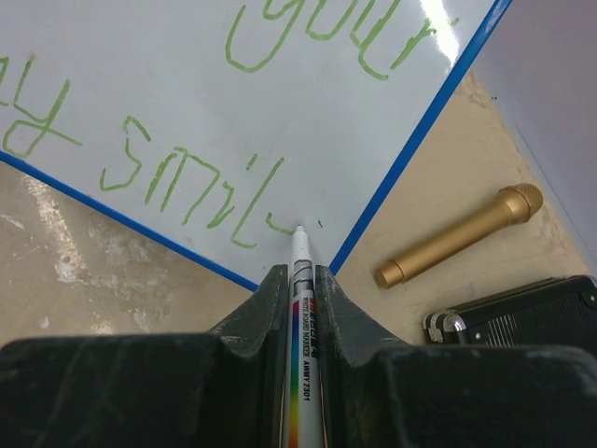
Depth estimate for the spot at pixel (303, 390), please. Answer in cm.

9.9cm

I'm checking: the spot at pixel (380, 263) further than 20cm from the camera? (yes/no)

yes

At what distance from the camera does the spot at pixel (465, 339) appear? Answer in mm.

355mm

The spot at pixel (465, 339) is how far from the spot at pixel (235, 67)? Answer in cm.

32.2cm

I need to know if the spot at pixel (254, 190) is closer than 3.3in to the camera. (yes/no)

no

